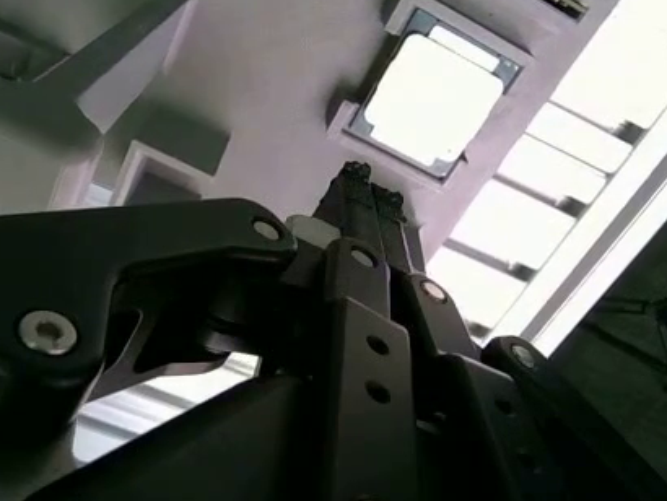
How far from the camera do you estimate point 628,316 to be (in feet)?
4.219

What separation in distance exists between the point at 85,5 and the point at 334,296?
0.201m

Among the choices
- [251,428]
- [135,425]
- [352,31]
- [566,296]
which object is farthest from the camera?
[135,425]

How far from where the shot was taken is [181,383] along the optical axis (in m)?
0.356

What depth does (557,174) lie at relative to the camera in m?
0.291

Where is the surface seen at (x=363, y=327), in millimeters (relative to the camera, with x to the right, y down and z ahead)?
(4, 11, 96)

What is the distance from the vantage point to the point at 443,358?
0.104 m

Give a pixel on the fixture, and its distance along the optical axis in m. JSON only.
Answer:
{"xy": [249, 15], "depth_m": 0.249}

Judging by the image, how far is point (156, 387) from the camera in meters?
0.360

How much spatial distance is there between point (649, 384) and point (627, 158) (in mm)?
1344

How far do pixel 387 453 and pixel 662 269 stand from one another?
4.536 ft

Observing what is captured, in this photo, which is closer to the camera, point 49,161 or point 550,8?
point 49,161

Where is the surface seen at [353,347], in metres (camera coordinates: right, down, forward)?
(0.003, 0.013, 0.090)

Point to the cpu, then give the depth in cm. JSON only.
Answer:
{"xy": [438, 96], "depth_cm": 24.9}

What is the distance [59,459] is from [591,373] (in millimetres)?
1517

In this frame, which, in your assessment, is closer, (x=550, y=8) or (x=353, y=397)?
(x=353, y=397)

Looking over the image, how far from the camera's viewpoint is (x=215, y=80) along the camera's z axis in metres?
0.262

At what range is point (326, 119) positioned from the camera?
0.271 metres

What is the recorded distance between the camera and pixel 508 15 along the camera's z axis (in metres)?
0.247
